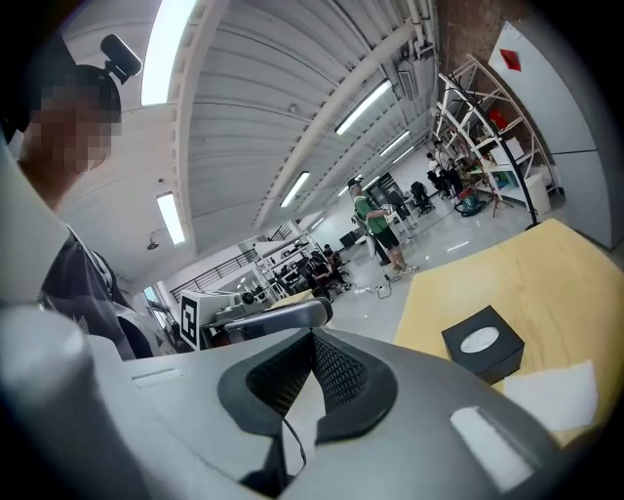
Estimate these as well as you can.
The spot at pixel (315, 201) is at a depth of 4651 millimeters.
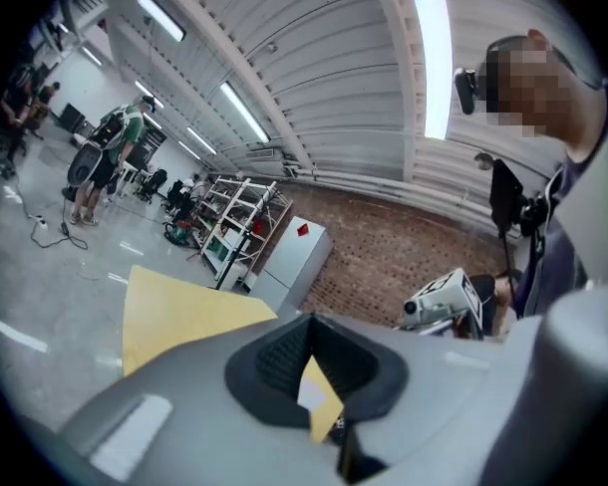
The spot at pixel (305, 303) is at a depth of 2191 millimeters.
